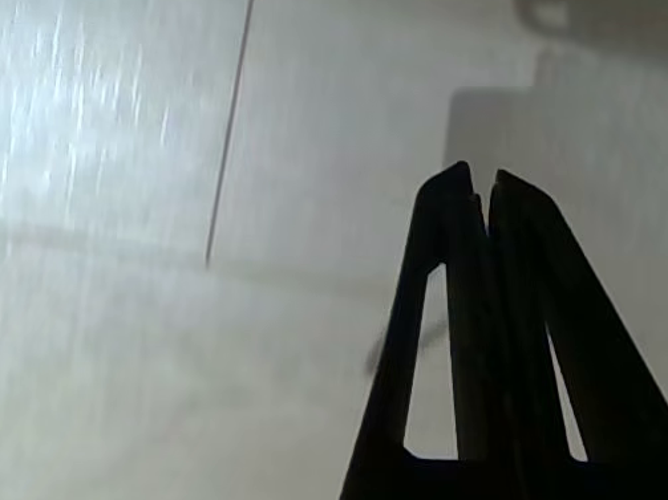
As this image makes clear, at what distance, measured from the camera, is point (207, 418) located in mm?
374

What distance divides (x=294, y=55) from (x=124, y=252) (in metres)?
0.106

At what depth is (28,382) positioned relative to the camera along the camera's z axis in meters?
0.372

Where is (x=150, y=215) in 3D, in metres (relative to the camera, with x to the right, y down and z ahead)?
(-0.073, -0.014, 0.354)

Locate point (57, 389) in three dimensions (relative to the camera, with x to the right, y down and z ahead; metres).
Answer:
(-0.115, 0.058, 0.372)

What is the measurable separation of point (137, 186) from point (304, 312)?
8.5 centimetres

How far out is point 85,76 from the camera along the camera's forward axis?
0.341 m

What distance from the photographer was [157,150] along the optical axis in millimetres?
347

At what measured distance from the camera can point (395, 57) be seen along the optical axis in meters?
0.336

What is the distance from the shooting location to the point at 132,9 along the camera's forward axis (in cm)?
33.4

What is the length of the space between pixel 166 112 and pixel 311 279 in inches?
3.49

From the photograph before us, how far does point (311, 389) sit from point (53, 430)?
0.110m

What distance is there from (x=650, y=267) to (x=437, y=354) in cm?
9.9

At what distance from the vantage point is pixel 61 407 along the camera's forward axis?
0.374 meters

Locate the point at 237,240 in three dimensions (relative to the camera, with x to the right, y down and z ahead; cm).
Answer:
(-3.9, -0.4, 35.6)

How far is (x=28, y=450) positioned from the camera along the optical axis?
14.93 inches

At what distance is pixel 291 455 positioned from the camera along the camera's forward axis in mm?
378

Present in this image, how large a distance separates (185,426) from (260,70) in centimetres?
15.4
